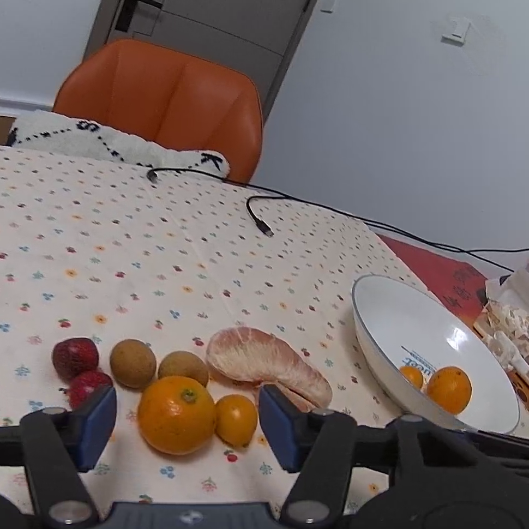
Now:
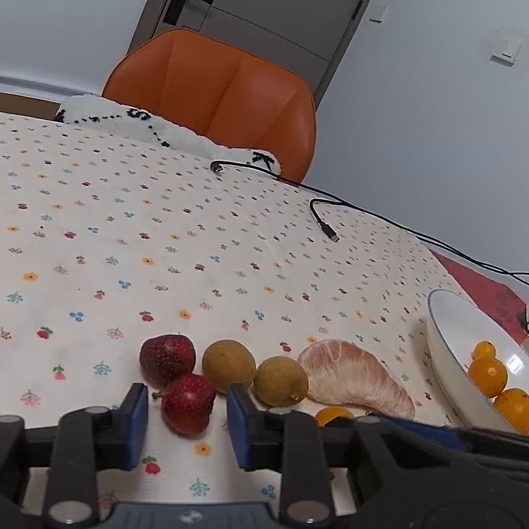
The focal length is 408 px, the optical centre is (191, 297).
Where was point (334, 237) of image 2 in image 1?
[268, 232]
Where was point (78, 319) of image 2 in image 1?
[5, 330]
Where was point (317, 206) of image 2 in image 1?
[254, 203]
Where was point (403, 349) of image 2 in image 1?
[330, 335]
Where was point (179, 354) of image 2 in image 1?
[80, 354]
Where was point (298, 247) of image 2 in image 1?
[226, 245]
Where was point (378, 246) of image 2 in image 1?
[317, 236]
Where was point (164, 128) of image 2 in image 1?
[113, 137]
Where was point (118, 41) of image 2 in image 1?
[72, 52]
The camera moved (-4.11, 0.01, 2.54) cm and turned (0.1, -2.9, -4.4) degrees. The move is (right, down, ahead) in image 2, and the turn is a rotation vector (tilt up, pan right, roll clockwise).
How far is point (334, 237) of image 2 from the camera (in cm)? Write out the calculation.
In image 1: (268, 232)
Lens distortion: too large to triangulate
Estimated depth ≈ 42.8 cm
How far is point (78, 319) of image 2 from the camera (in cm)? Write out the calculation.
In image 1: (5, 330)
Lens distortion: too large to triangulate
Estimated depth ≈ 19.3 cm
